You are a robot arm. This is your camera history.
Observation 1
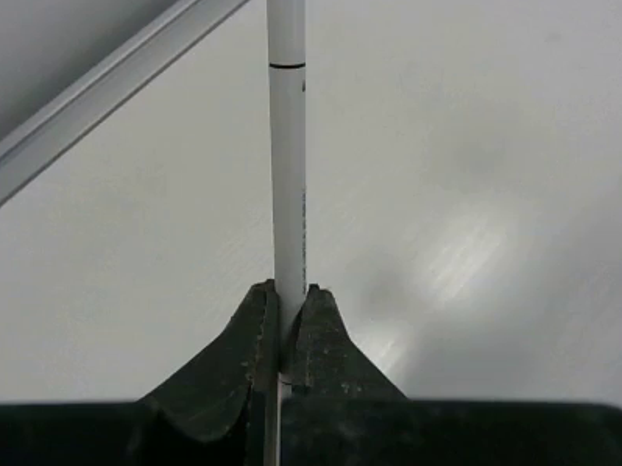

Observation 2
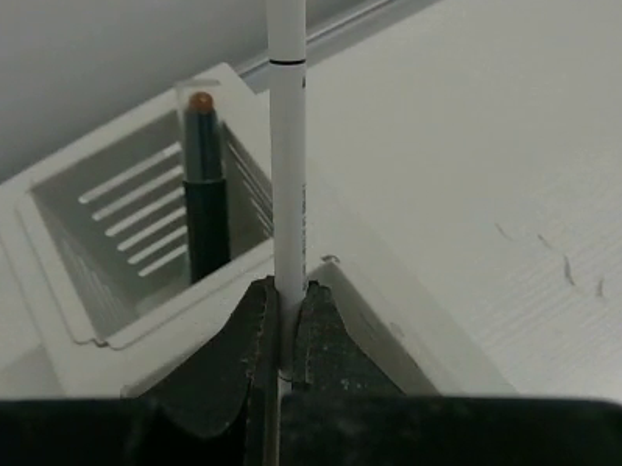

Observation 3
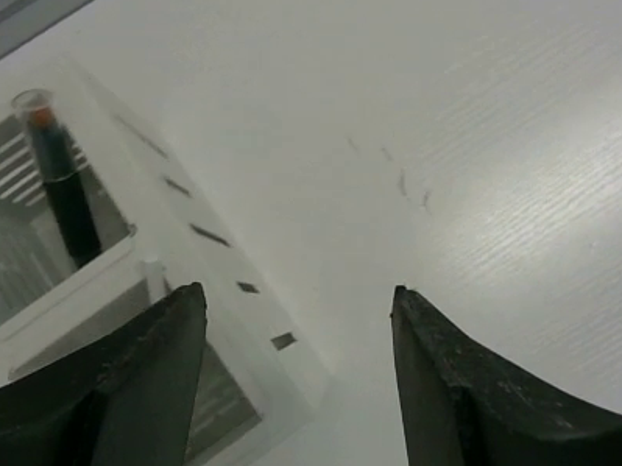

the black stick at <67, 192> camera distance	273 mm.
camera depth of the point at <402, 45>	382 mm.
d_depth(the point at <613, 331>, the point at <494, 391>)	268 mm.
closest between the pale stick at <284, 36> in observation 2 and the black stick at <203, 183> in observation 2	The pale stick.
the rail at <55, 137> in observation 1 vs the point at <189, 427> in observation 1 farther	The rail at <55, 137> in observation 1.
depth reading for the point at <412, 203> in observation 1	467 mm.
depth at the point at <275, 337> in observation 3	275 mm.
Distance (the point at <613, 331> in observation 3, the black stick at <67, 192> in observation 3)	304 mm.
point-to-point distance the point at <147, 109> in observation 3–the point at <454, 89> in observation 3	196 mm.
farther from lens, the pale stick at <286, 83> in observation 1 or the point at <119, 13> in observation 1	The point at <119, 13> in observation 1.
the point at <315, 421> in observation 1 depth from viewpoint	37 mm.
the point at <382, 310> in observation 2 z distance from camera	180 mm.
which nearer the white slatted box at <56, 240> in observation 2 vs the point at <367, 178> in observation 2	The white slatted box at <56, 240> in observation 2.
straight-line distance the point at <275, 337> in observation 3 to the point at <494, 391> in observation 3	198 mm.
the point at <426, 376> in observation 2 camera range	168 mm.
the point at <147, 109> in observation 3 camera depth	394 mm.
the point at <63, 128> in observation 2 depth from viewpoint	440 mm.
